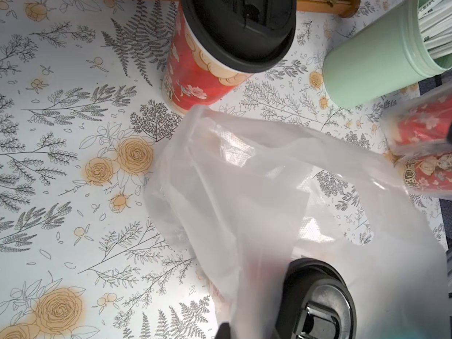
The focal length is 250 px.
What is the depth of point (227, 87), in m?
0.22
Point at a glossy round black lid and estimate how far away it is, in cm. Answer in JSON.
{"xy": [237, 9], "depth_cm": 15.2}
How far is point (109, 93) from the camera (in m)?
0.28
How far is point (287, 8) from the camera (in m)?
0.17
